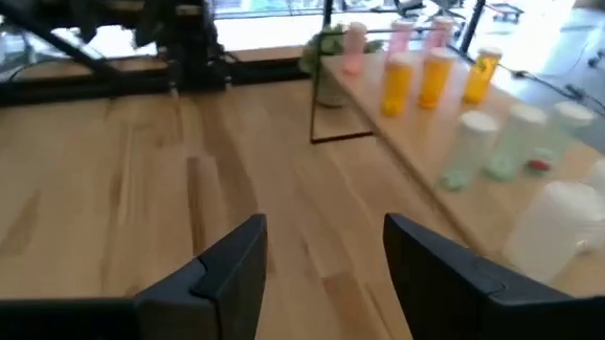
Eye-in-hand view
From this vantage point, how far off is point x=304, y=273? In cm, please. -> 37.9 cm.
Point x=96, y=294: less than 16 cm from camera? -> No.
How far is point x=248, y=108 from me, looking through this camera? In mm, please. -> 640 mm.
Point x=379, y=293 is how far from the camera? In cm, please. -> 36.7 cm.
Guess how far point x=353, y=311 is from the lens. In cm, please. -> 35.0 cm.
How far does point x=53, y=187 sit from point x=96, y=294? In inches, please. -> 7.7 in.
